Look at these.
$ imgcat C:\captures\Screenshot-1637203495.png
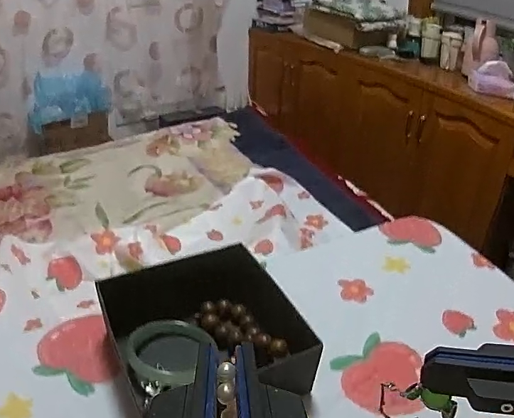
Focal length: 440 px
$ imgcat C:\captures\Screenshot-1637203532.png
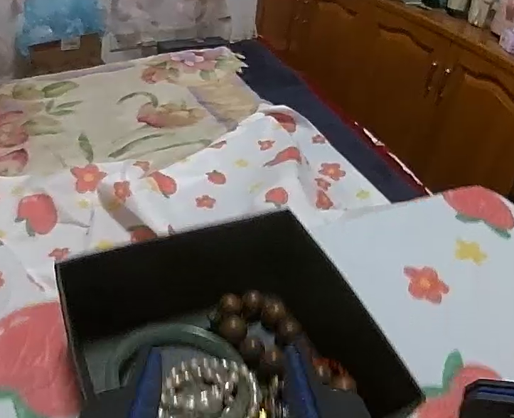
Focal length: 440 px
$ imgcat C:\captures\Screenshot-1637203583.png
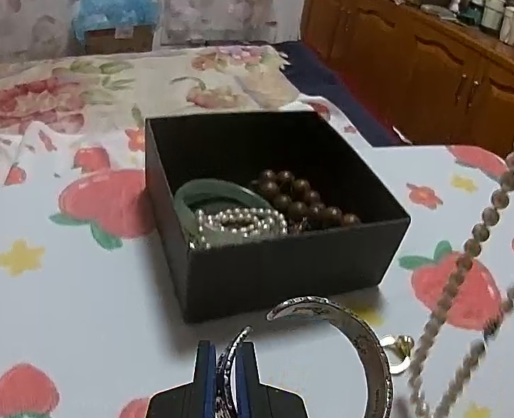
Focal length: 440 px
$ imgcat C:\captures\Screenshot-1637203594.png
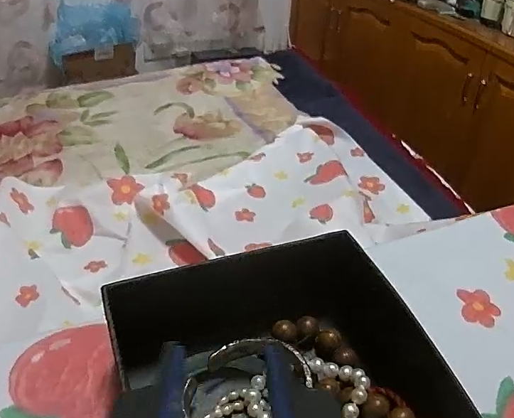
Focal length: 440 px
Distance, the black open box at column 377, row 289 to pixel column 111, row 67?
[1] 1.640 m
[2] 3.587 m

1

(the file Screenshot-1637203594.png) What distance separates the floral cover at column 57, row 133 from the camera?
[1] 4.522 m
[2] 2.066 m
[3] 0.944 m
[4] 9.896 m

3

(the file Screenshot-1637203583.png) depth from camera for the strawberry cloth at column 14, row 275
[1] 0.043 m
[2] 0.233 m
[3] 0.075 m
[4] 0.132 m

2

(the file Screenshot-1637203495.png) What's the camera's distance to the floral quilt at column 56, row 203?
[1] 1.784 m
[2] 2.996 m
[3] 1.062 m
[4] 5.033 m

3

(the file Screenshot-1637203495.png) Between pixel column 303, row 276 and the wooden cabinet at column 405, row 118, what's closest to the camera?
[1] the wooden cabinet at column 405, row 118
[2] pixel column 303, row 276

2

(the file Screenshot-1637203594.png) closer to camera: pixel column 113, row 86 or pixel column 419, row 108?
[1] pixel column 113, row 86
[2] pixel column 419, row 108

1

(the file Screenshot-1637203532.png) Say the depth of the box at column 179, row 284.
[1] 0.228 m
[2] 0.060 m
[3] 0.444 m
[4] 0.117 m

1

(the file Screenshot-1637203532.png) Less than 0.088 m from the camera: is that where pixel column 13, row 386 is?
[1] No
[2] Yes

1

